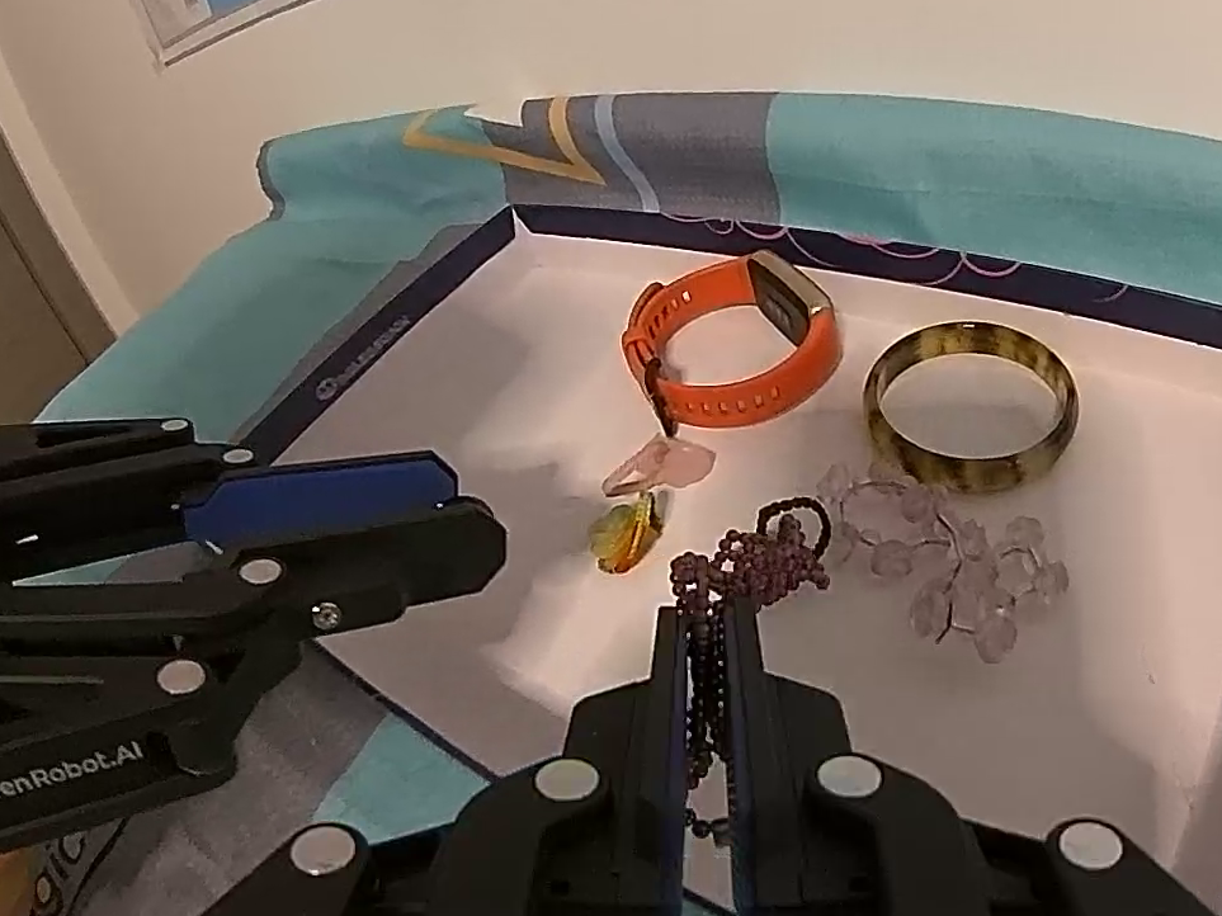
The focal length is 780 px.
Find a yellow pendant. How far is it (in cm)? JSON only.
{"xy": [626, 530], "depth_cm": 20.0}
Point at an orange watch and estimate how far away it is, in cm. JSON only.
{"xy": [788, 296], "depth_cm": 23.8}
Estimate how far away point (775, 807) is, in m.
0.08
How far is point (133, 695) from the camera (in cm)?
7.8
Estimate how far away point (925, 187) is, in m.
0.28
